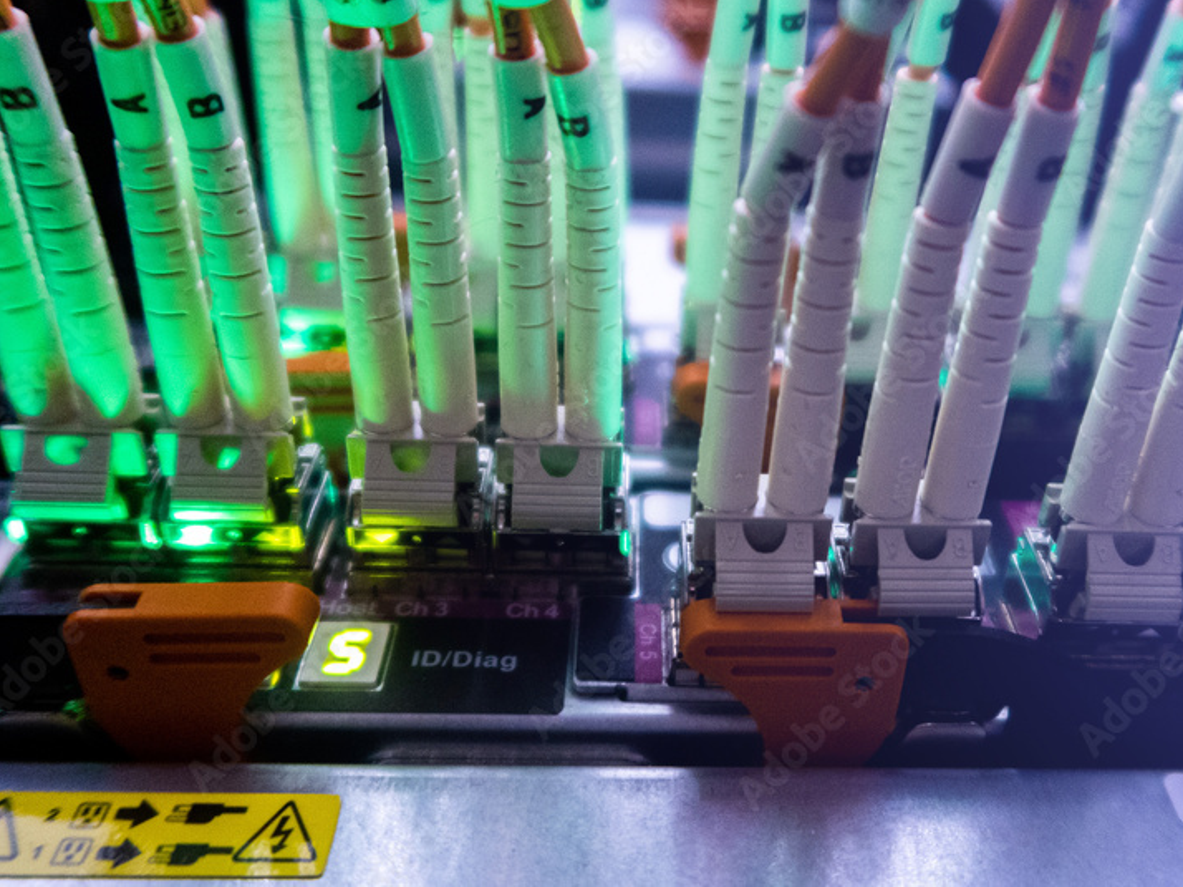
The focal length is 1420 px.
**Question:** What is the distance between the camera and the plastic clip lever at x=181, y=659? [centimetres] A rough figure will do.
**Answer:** Roughly 12 centimetres.

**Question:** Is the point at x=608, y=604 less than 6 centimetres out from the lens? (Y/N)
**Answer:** N.

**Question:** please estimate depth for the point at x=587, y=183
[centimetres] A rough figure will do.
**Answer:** Roughly 12 centimetres.

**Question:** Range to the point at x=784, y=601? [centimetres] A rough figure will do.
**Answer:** Roughly 12 centimetres.

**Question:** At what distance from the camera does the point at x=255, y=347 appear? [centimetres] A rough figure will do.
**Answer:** Roughly 13 centimetres.

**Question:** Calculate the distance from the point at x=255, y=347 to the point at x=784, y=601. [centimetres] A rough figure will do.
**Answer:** Roughly 5 centimetres.

